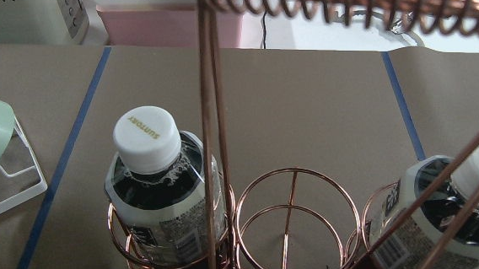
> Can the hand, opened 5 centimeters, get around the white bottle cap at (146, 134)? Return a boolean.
true
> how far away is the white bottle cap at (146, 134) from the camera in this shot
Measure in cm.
18.7
